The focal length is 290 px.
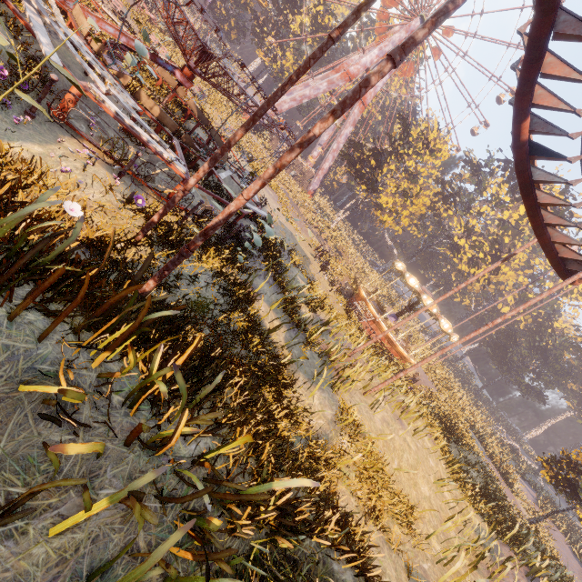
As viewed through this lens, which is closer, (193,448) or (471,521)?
(193,448)

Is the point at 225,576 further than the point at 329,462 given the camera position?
No

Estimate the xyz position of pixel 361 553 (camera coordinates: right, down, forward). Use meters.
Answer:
(1.01, 3.77, 4.18)

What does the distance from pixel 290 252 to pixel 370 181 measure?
25.4 m

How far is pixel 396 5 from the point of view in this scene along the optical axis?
128 ft

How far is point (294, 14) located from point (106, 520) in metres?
63.3

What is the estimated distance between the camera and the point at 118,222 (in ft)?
21.4

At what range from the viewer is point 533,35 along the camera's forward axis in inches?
211

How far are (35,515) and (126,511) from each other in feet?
2.18

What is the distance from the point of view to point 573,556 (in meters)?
22.2

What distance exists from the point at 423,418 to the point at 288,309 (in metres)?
10.8

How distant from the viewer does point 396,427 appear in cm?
1181

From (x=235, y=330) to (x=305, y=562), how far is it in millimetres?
4998

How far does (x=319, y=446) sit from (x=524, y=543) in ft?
44.2

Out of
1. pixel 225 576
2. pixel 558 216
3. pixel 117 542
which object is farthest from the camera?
pixel 558 216

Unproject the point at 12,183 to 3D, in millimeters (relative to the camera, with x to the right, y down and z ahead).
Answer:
(-4860, -1879, 5074)

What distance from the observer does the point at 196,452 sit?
3170 mm

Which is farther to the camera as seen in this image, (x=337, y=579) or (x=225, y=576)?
(x=337, y=579)

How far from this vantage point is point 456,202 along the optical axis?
4191 cm

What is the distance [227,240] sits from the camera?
456 inches

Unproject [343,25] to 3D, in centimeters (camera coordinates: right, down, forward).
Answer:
(89, -452, 495)

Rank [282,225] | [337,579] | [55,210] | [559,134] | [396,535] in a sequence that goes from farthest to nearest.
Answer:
[282,225], [396,535], [559,134], [55,210], [337,579]

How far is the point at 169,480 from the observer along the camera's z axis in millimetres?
2863
